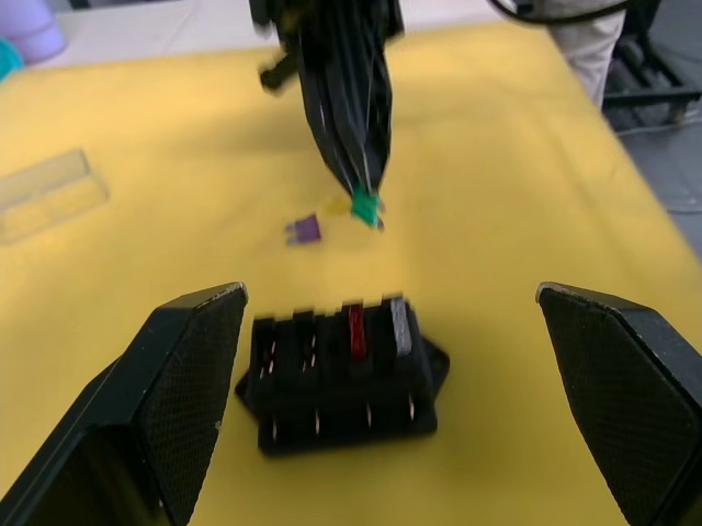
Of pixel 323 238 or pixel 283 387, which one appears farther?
pixel 323 238

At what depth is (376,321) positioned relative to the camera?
0.15 meters

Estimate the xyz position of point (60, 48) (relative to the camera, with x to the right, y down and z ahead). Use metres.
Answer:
(-0.373, -0.273, 0.550)

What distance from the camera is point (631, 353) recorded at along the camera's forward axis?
0.07 meters

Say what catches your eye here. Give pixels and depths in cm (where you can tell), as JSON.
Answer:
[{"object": "purple fuse", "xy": [305, 230], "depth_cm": 23.1}, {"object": "grey fuse", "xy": [400, 326], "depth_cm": 14.7}, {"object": "red fuse", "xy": [354, 328], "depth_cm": 14.8}, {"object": "clear cover", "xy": [49, 195]}]

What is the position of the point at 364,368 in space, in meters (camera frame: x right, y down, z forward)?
(0.004, 0.035, 0.141)

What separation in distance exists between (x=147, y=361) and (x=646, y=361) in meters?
0.07

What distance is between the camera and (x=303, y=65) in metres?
0.18

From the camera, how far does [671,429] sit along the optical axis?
0.201 feet

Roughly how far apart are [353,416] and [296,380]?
0.03 m

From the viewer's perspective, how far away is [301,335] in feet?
0.50

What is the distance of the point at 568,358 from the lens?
9.1cm

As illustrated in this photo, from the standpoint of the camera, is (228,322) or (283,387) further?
(283,387)

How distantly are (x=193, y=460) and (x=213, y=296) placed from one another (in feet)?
0.10

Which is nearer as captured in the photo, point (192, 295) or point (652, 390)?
point (652, 390)

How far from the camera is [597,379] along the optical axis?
0.08 m

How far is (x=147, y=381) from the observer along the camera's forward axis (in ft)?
0.20

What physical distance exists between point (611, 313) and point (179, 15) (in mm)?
664
